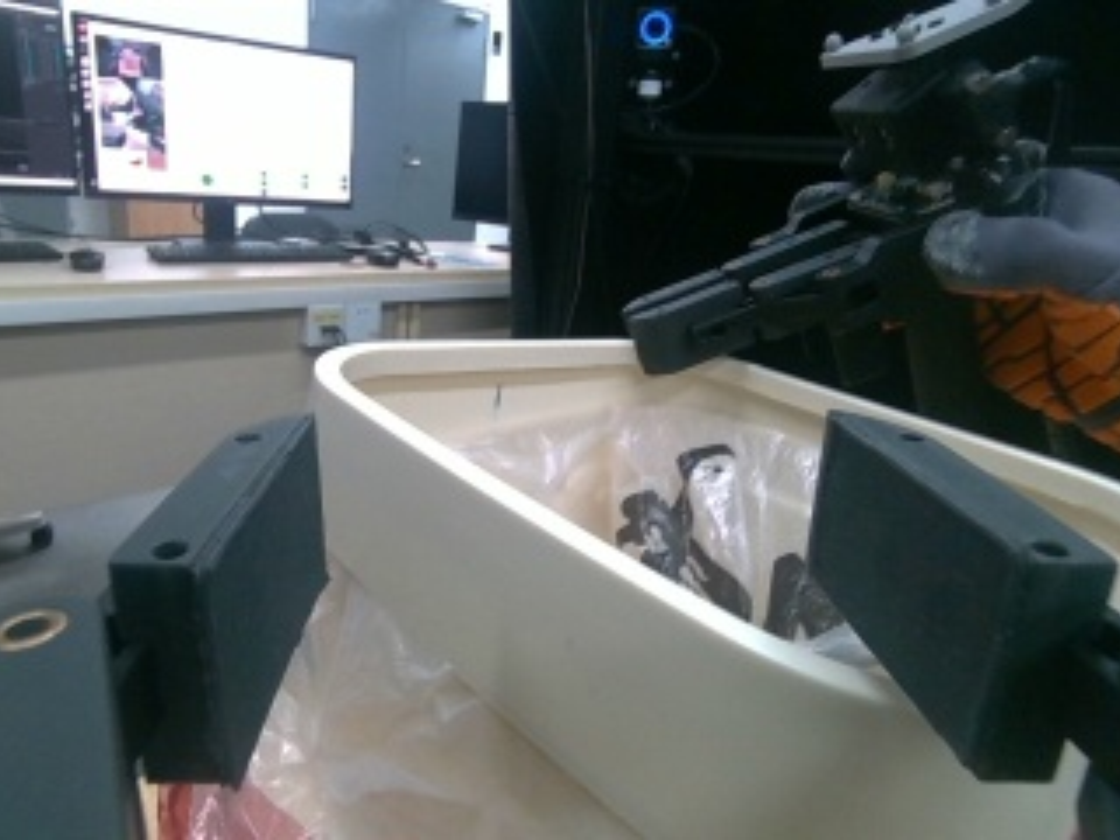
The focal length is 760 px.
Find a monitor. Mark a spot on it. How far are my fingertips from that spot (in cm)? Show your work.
Where the fingertips would meet: at (557, 470), depth ≈ 11.4 cm
Monitor: at (218, 113), depth ≈ 166.2 cm
Ahead = object depth - fingertip depth = 166.2 - 11.4 = 154.8 cm
Right of the fingertips ≈ -61.2 cm
Down from the fingertips ≈ -68.0 cm
Distance = √(ahead² + right² + down²) = √(154.8² + (-61.2)² + (-68.0)²) = 179.8 cm
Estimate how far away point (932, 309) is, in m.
0.260
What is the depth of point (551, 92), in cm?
140.7
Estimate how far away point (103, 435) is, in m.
1.375
